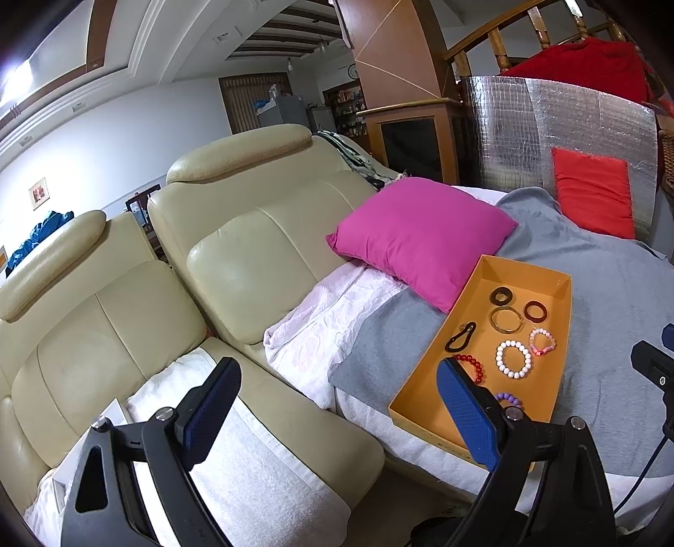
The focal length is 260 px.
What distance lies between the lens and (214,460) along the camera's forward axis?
295 mm

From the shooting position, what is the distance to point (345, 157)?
3.143 ft

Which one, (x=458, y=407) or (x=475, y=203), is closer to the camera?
(x=458, y=407)

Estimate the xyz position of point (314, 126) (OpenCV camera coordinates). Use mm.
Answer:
(-416, -3079, 4195)

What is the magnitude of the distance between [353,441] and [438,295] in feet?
0.94

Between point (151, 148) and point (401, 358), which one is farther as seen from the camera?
point (151, 148)

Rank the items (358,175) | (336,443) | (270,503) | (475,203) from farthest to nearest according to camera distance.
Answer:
(358,175)
(475,203)
(336,443)
(270,503)

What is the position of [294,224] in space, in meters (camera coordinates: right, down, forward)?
(-0.109, -0.165, 0.648)

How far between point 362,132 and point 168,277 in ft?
17.32

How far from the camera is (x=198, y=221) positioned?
1.960ft

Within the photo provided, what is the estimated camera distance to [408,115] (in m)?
0.91

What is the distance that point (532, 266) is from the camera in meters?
0.39

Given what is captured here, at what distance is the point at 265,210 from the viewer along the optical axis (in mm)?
645

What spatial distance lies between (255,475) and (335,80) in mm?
6069

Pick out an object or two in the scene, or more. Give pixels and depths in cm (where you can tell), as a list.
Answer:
- cream leather sofa (236, 235): 59.2 cm
- orange tray (562, 319)
- white towel (261, 463): 29.5 cm

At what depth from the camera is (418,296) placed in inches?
19.87

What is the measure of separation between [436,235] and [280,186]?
48.5 centimetres

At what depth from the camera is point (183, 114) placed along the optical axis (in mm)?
2900
